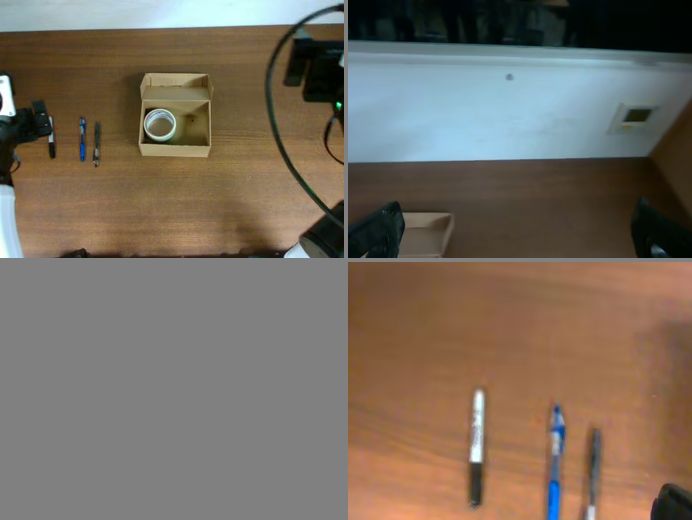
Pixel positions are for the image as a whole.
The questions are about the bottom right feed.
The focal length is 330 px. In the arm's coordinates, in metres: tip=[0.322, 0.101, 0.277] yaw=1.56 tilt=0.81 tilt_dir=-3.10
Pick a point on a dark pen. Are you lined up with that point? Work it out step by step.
Dark pen: pixel (590, 492)
Spot straight below the gripper: (509, 508)
Gap right in the image ≈ 0.090 m
Gap up in the image ≈ 0.016 m
Image right, in the arm's axes = (cos(yaw), sin(yaw)) = (cos(1.56), sin(1.56)) = (0.011, 1.000)
Image up, in the arm's axes = (-sin(yaw), cos(yaw)) = (-1.000, 0.011)
Move = gap right × image right + gap up × image up = 0.090 × (0.011, 1.000) + 0.016 × (-1.000, 0.011) = (-0.015, 0.090) m
Target = tip + move = (0.322, 0.101) + (-0.015, 0.090) = (0.307, 0.191) m
Distance to move = √((-0.015)² + 0.090²) = 0.091 m
Lined up (within 0.02 m)? 0.091 ≥ 0.02, so no
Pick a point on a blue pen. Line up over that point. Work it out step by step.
Blue pen: pixel (555, 469)
Spot straight below the gripper: (509, 508)
Gap right in the image ≈ 0.052 m
Gap up in the image ≈ 0.042 m
Image right, in the arm's axes = (cos(yaw), sin(yaw)) = (cos(1.56), sin(1.56)) = (0.011, 1.000)
Image up, in the arm's axes = (-sin(yaw), cos(yaw)) = (-1.000, 0.011)
Move = gap right × image right + gap up × image up = 0.052 × (0.011, 1.000) + 0.042 × (-1.000, 0.011) = (-0.041, 0.052) m
Target = tip + move = (0.322, 0.101) + (-0.041, 0.052) = (0.281, 0.153) m
Distance to move = √((-0.041)² + 0.052²) = 0.066 m
Lined up to begin with (within 0.02 m)? 0.066 ≥ 0.02, so no
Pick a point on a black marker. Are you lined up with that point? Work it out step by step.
Black marker: pixel (475, 446)
Spot straight below the gripper: (509, 508)
Gap right in the image ≈ -0.040 m
Gap up in the image ≈ 0.067 m
Image right, in the arm's axes = (cos(yaw), sin(yaw)) = (cos(1.56), sin(1.56)) = (0.011, 1.000)
Image up, in the arm's axes = (-sin(yaw), cos(yaw)) = (-1.000, 0.011)
Move = gap right × image right + gap up × image up = -0.040 × (0.011, 1.000) + 0.067 × (-1.000, 0.011) = (-0.067, -0.039) m
Target = tip + move = (0.322, 0.101) + (-0.067, -0.039) = (0.255, 0.062) m
Distance to move = √((-0.067)² + (-0.039)²) = 0.078 m
Lined up (within 0.02 m)? 0.078 ≥ 0.02, so no
